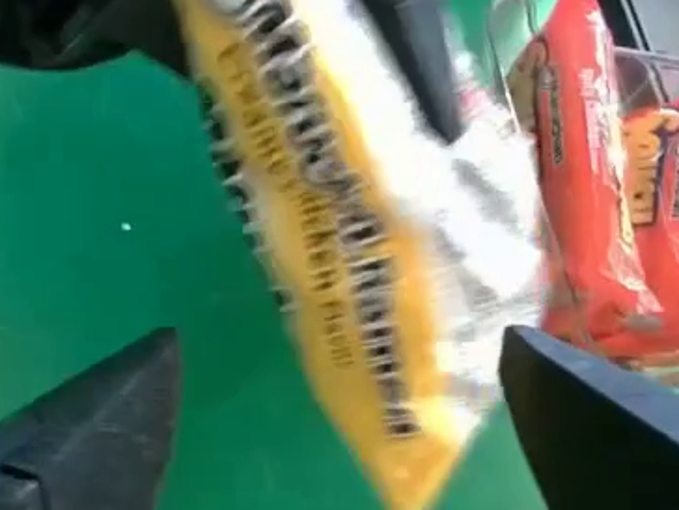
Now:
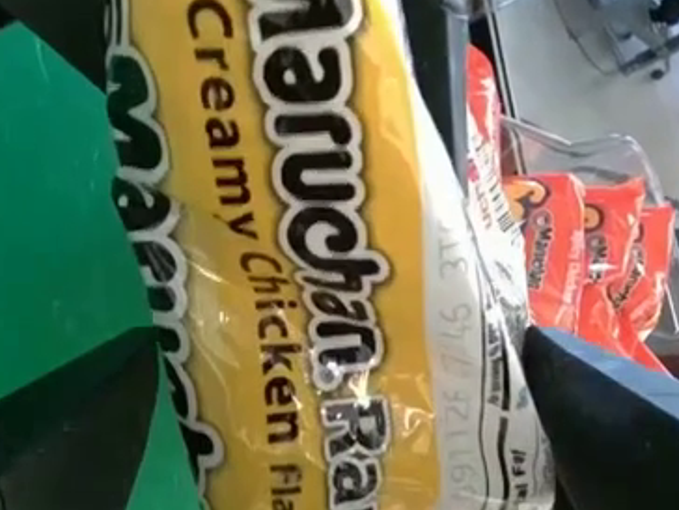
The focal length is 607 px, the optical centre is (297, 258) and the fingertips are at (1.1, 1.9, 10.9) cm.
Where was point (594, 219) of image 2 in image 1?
out of view
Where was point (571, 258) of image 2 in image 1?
out of view
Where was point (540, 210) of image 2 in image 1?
[678, 137]
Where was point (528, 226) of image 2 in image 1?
[667, 156]
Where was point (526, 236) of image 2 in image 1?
[664, 167]
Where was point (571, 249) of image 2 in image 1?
out of view
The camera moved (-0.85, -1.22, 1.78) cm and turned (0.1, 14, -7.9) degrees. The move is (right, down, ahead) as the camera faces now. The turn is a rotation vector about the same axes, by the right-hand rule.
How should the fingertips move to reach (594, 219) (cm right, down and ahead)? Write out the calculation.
Same point in image 1: out of view, so can't triangulate
Estimated depth ≈ 32.8 cm
Right of the camera = (x - centre x) × depth / focal length = (594 - 297) × 32.8 / 607 = 16.0 cm
Down from the camera = (y - centre y) × depth / focal length = (219 - 258) × 32.8 / 607 = -2.1 cm
Offset = (right, down, depth) - fingertips = (16.0, -2.1, 32.8) - (1.1, 1.9, 10.9) = (14.9, -4.0, 21.9) cm
If I closed now, would that point be between the fingertips? no
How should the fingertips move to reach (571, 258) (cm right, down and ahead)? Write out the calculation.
Same point in image 1: out of view, so can't triangulate
Estimated depth ≈ 28.2 cm
Right of the camera = (x - centre x) × depth / focal length = (571 - 297) × 28.2 / 607 = 12.7 cm
Down from the camera = (y - centre y) × depth / focal length = (258 - 258) × 28.2 / 607 = 0.0 cm
Offset = (right, down, depth) - fingertips = (12.7, 0.0, 28.2) - (1.1, 1.9, 10.9) = (11.6, -1.9, 17.3) cm
If I closed now, would that point be between the fingertips? no
